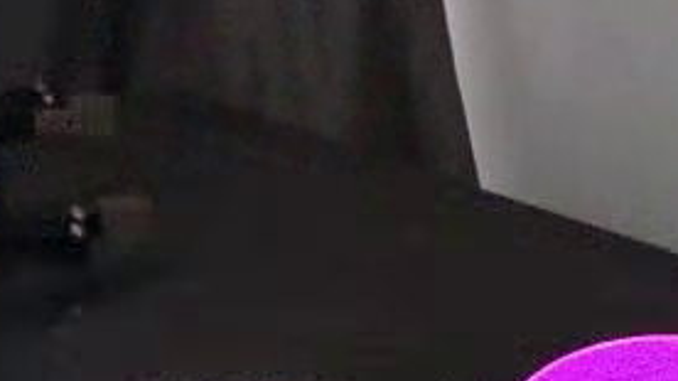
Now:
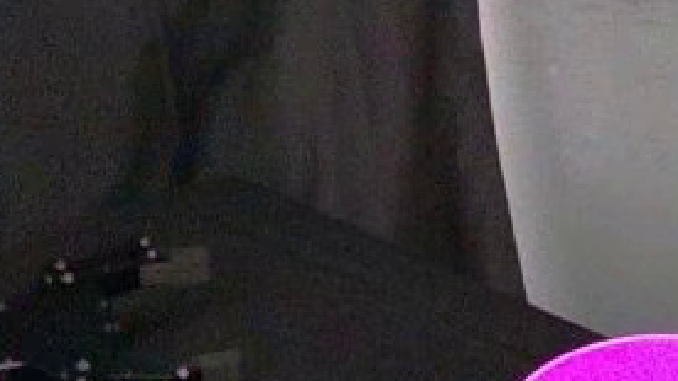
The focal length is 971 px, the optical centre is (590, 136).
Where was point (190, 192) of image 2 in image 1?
[119, 101]
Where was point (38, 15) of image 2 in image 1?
out of view
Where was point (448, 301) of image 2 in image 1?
[394, 189]
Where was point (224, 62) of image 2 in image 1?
out of view
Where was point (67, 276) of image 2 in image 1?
out of view
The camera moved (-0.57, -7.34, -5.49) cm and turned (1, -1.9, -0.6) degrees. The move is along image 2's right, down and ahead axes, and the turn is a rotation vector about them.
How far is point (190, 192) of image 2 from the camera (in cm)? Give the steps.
In image 1: (119, 101)
Lens distortion: small
Without the rotation = (119, 101) rotated by (-1, 1.9, 0.6) degrees = (159, 114)
Disparity in y = 114 − 192 = -78 px
Pixels from centre = 114 − 136 = -22 px
Depth = (focal length × move down − pixels from centre × move ahead) / disparity = (971 × (-7.34) − (-22) × (-5.49)) / (-78) = (-7127.14 − 120.78) / (-78) = -7247.92 / (-78) = 92.9 cm
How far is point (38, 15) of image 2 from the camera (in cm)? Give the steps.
In image 1: out of view, so can't triangulate
Estimated depth ≈ 81.9 cm
